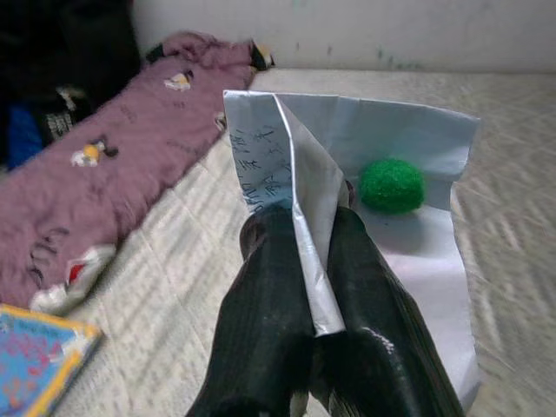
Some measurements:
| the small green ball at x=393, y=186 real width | 2.1 cm |
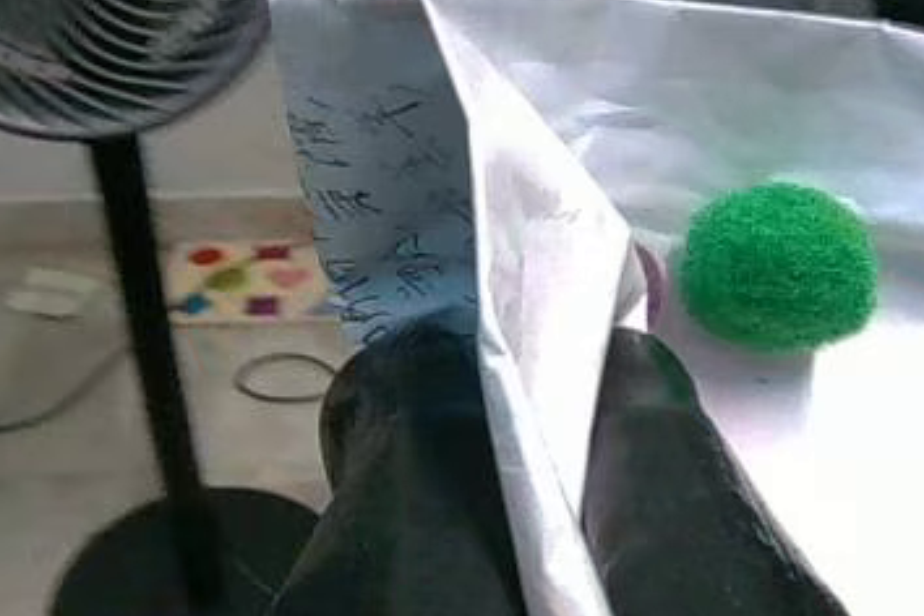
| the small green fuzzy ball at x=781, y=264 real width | 2.0 cm |
